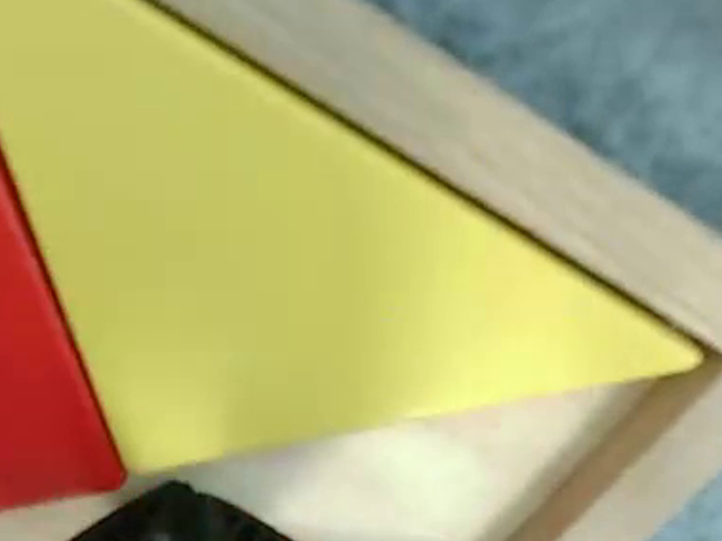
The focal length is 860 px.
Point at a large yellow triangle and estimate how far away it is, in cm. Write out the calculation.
Location: (271, 284)
Opposite edges: (114, 433), (315, 109)
Span in the image = √((315 − 114)² + (433 − 109)²) = 381 px
Physical span ≈ 4.5 cm
Depth = focal length × physical span / span in the image = 860 × 4.5 / 381 = 10.2 cm
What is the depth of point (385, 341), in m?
0.097
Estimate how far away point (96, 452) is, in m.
0.106
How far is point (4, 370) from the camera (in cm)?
10.1
